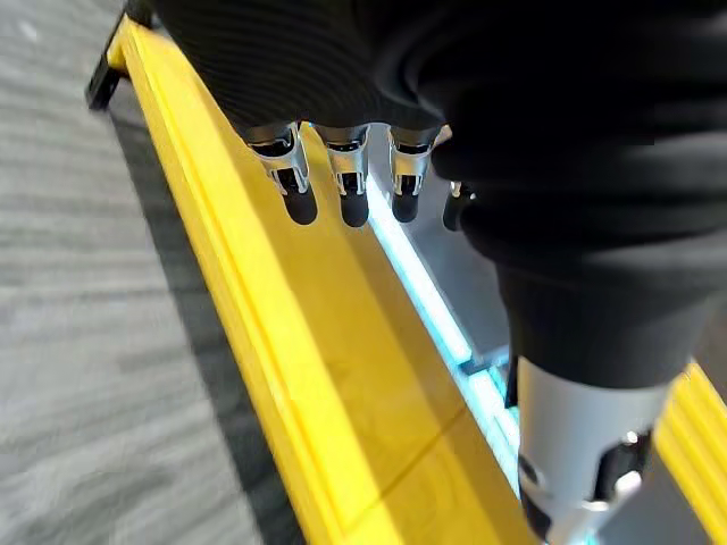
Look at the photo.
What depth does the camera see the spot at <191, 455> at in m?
0.530 m.
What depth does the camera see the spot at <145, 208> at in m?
0.712 m.
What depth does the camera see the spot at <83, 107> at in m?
0.728 m.
